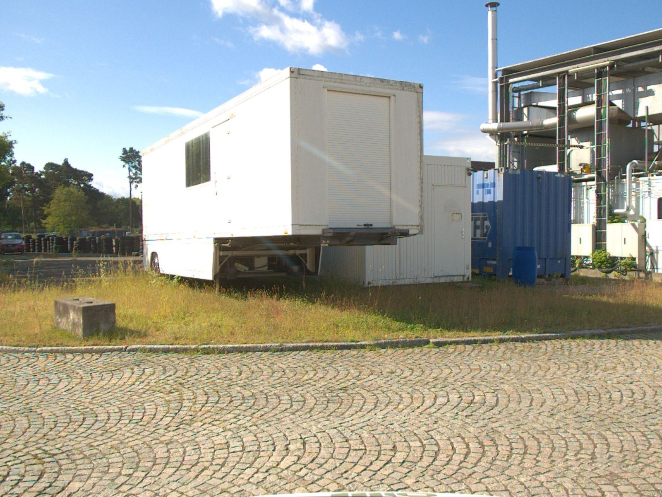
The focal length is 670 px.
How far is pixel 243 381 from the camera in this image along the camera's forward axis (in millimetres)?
7194

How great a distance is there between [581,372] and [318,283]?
850cm

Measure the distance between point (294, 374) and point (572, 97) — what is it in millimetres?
18593

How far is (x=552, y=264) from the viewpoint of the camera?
1743cm

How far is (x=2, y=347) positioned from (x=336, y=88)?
6.05 m

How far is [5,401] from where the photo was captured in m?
6.65

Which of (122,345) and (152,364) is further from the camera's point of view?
(122,345)

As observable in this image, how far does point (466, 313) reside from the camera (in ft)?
36.4

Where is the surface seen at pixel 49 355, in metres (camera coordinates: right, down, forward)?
(-3.74, 1.35, 8.99)

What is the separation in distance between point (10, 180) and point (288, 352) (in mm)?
31775

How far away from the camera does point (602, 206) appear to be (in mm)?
21020

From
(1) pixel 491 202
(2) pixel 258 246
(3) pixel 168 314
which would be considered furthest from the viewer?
(1) pixel 491 202

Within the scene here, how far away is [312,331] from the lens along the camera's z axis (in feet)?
31.5

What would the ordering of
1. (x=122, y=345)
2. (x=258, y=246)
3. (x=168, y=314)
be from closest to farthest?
(x=122, y=345), (x=168, y=314), (x=258, y=246)

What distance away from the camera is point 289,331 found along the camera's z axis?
31.9 ft

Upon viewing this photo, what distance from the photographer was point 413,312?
1036 cm

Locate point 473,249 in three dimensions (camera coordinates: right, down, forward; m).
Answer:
(3.73, 0.02, 17.44)

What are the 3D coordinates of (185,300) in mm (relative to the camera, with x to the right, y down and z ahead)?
(-2775, 939, 12806)

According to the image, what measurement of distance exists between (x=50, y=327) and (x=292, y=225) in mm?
3996

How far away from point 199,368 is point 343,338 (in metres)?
2.21

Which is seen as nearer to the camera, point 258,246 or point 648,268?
point 258,246

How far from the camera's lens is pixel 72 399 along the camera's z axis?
672cm

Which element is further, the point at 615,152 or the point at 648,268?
the point at 615,152
